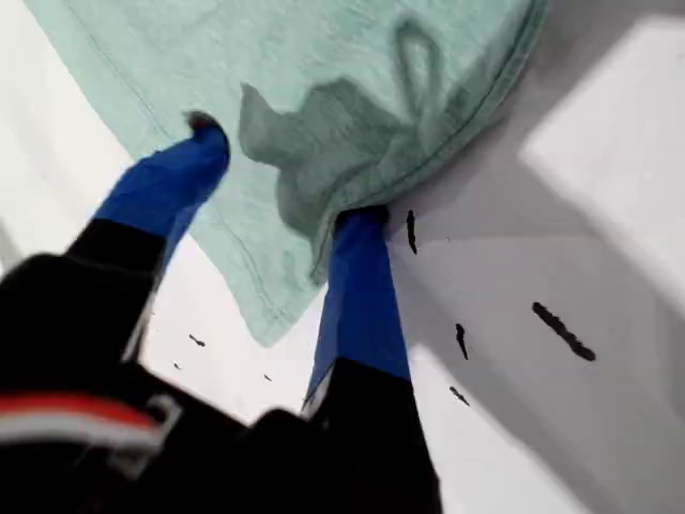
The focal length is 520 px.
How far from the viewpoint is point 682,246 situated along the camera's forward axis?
0.115m

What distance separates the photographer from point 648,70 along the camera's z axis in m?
0.106
